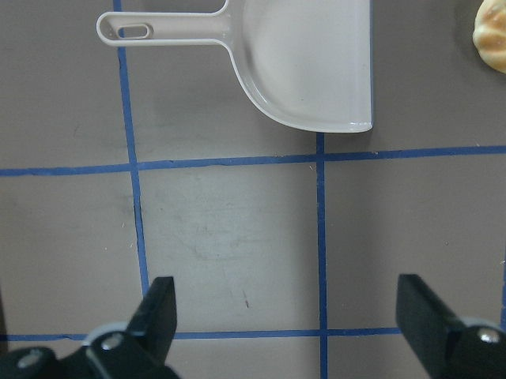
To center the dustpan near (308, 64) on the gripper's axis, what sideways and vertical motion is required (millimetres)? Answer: Depth aside, aligning with the dustpan near (308, 64) needs a move of 40 mm to the right and 125 mm up.
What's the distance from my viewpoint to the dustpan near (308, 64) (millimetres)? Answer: The dustpan near (308, 64) lies at roughly 439 mm from the camera.
